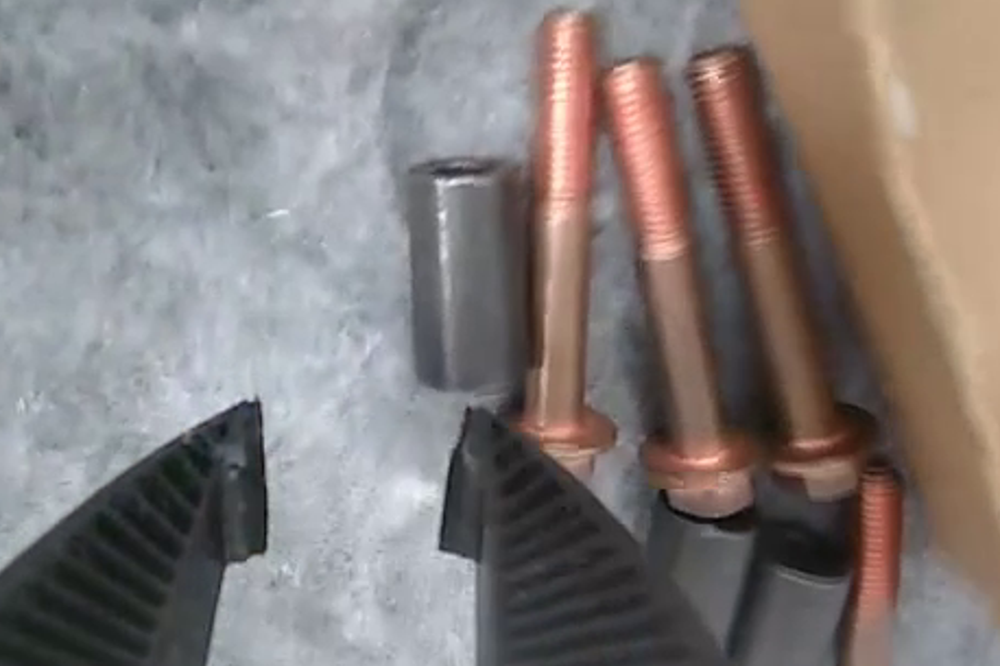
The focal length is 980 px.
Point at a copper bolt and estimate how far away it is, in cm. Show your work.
Position in the image: (706, 464)
Edges: (606, 76), (714, 517)
Apparent size = √((714 − 606)² + (517 − 76)²) = 454 px
Actual size ≈ 7.5 cm
Depth = focal length × actual size ÷ apparent size = 980 × 7.5 ÷ 454 = 16.2 cm
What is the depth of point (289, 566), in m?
0.181
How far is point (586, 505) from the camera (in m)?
0.112
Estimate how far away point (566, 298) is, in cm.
16.1
